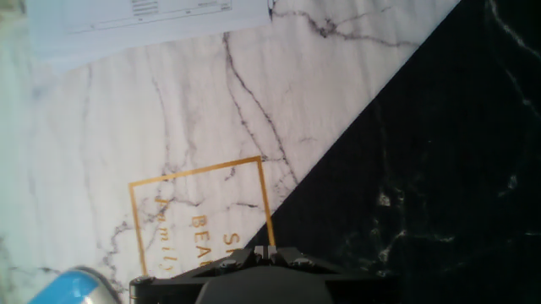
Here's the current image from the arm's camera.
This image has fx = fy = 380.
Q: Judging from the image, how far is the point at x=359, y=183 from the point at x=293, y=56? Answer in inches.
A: Approximately 6 inches.
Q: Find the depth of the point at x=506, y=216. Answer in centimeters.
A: The point at x=506, y=216 sits about 37 centimeters away.
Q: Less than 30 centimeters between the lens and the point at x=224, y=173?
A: Nope.
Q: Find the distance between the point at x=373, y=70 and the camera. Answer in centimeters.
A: 39 centimeters or so.
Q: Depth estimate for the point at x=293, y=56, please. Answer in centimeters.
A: 41 centimeters.
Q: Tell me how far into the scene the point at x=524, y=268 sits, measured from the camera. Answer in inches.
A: The depth is 14 inches.
